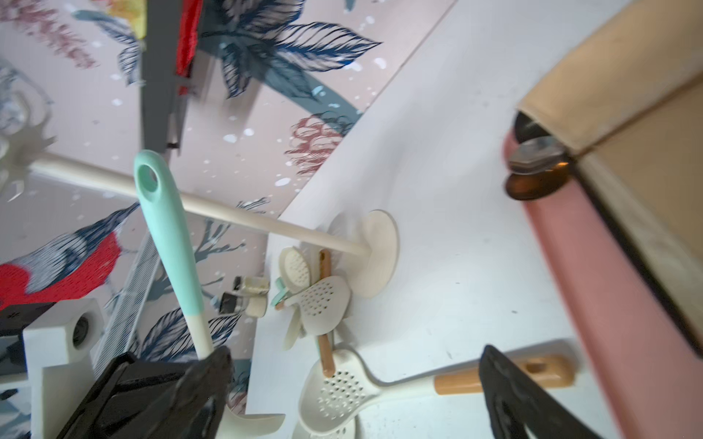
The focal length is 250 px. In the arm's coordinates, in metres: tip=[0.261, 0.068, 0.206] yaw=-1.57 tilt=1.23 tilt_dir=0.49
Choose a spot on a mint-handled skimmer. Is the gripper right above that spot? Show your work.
Mint-handled skimmer: at (157, 191)
Where the gripper would land: (541, 365)
Offset right in the image ≈ -0.074 m
Offset up in the image ≈ 0.077 m
Image right, in the arm's axes = (cos(yaw), sin(yaw)) = (cos(-1.57), sin(-1.57)) = (0.001, -1.000)
Image up, in the arm's axes = (-sin(yaw), cos(yaw)) = (1.000, 0.001)
Move = offset right × image right + offset up × image up = -0.074 × (0.001, -1.000) + 0.077 × (1.000, 0.001) = (0.077, 0.074) m
New position = tip + move = (0.261, 0.068) + (0.077, 0.074) = (0.338, 0.142) m
Distance to move = √(0.077² + 0.074²) = 0.107 m
Lined up (within 0.02 m)? 0.107 ≥ 0.02, so no
